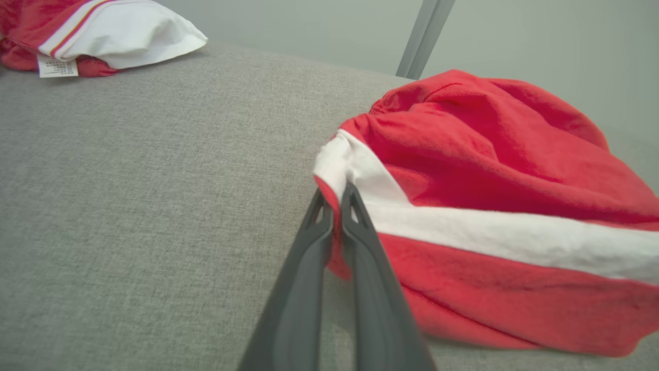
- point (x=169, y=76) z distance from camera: 8.8 inches
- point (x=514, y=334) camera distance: 4.8 inches
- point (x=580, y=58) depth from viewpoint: 23.2 inches
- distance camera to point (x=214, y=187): 6.0 inches
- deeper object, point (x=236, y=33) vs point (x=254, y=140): point (x=236, y=33)
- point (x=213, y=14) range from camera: 19.2 inches
